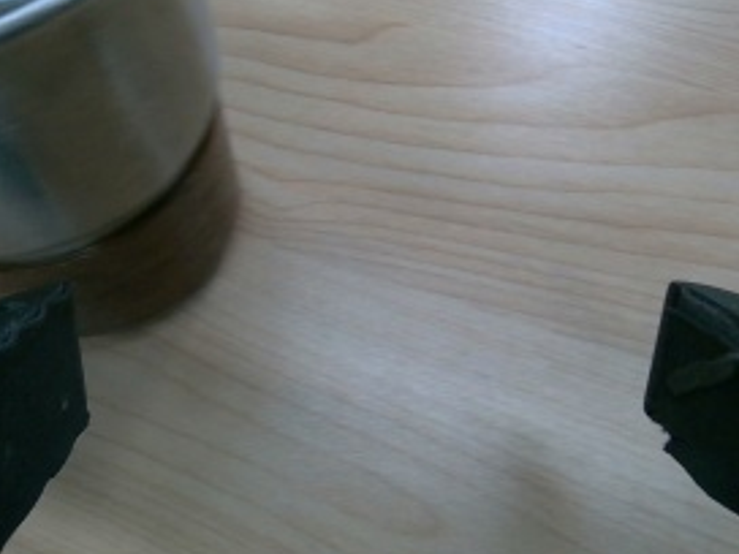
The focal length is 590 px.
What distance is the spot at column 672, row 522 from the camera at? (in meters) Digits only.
0.119
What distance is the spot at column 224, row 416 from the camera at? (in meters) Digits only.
0.123
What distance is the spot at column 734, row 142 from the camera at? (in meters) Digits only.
0.163
